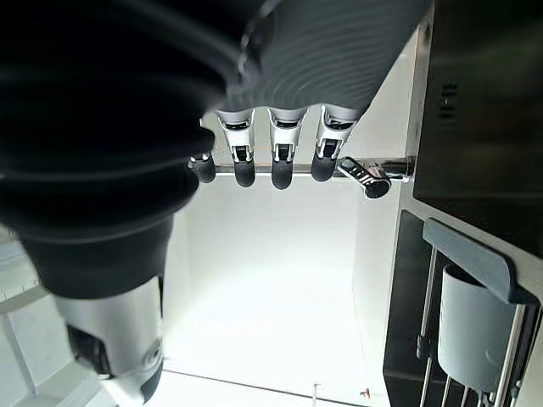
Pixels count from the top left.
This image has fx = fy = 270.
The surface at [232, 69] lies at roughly 63 mm from the camera.
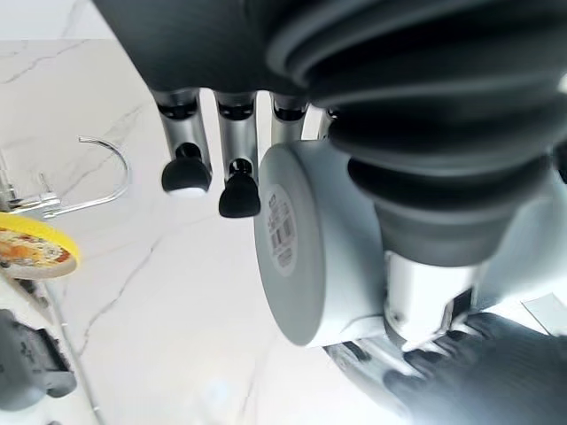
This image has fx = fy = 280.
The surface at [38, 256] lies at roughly 445 mm from the camera.
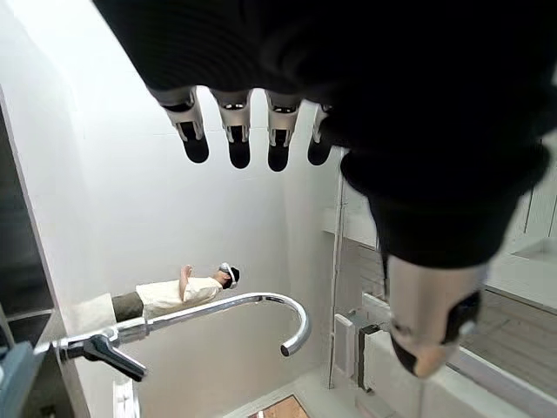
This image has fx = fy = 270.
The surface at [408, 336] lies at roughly 99 mm from the camera.
